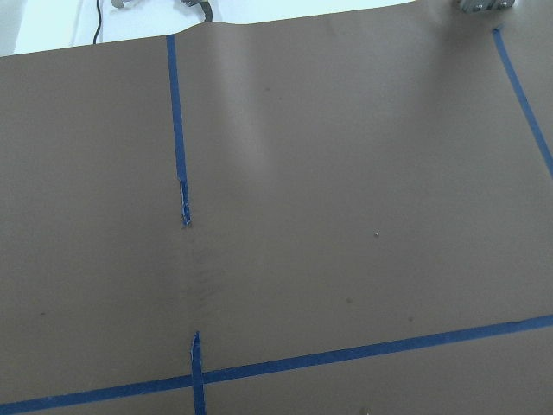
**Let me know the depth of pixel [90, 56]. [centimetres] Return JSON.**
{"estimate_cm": 49.4}

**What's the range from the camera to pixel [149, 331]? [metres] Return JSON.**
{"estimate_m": 0.382}

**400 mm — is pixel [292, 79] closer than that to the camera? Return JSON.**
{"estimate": false}

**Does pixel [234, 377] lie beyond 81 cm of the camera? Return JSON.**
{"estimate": false}

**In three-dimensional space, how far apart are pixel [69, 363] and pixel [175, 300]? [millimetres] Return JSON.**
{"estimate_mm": 111}

